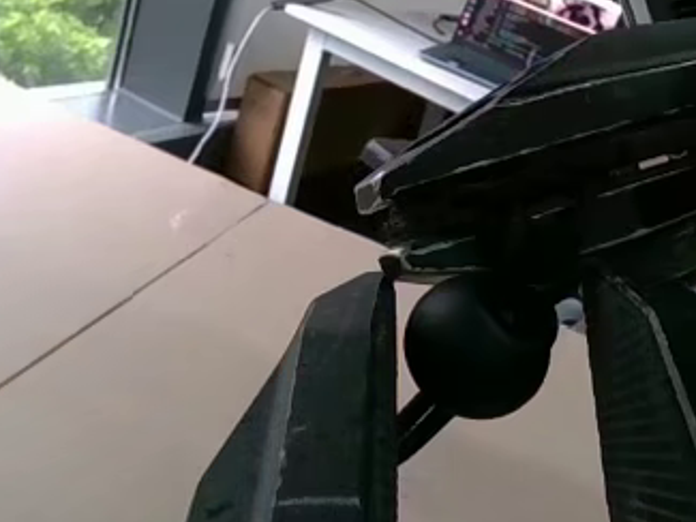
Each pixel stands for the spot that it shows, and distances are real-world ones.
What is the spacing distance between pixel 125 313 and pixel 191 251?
9.0 cm

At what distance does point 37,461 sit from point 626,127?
0.956ft

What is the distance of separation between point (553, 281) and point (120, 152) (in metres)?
0.559

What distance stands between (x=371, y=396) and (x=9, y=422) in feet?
1.016

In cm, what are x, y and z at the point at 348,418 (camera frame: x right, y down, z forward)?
(0.0, 1.3, 7.1)

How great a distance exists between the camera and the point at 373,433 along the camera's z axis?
0.070 metres

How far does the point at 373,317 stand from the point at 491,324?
1.4 cm

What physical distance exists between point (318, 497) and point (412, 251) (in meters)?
0.041

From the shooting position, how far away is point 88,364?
0.394m

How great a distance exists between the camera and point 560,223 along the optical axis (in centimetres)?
10.2

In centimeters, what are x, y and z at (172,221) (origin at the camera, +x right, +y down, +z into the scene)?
(-11.1, -2.6, 54.9)

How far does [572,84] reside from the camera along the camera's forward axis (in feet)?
0.324

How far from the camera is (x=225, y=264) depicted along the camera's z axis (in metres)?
0.522

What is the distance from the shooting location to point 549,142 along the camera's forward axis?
3.86 inches

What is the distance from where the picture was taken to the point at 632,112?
0.104m

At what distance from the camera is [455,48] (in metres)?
1.508

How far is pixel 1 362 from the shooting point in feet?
1.237

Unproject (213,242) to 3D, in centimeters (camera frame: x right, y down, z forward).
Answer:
(-8.4, -1.2, 54.2)
